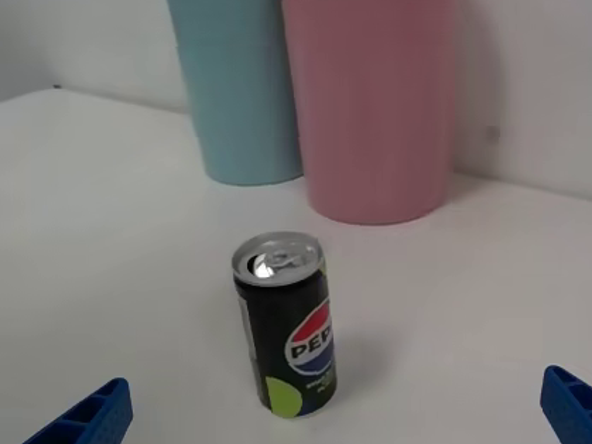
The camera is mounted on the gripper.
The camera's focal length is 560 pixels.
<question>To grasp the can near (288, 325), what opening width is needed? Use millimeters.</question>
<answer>50 millimeters or so.</answer>
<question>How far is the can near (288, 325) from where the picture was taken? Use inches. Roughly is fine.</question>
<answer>12 inches, roughly.</answer>
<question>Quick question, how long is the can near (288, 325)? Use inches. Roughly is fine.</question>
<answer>About 4 inches, I think.</answer>
